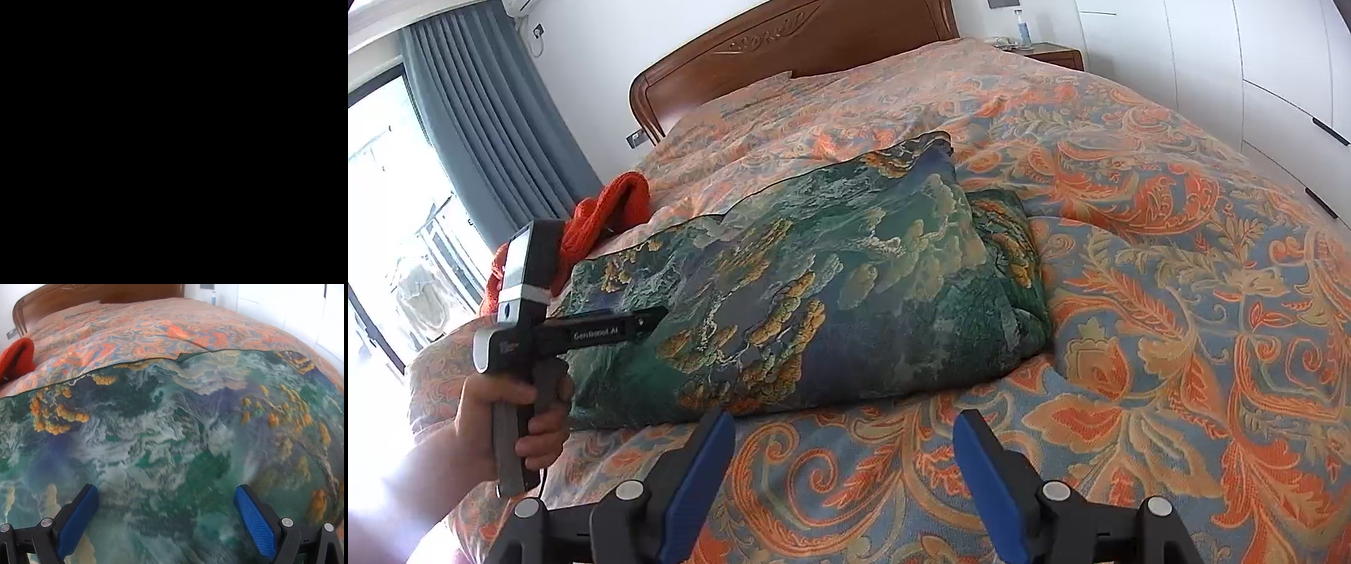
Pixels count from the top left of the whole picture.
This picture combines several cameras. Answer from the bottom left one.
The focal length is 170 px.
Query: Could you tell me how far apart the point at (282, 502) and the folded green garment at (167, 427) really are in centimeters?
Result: around 10.3 cm
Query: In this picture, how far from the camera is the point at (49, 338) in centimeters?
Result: around 76.3 cm
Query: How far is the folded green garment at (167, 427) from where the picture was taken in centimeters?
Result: around 12.6 cm
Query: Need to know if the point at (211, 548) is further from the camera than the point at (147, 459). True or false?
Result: false
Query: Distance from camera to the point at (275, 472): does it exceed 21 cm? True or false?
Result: false
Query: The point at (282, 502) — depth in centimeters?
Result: around 9.3 cm
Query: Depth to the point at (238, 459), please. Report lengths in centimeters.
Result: around 11.5 cm
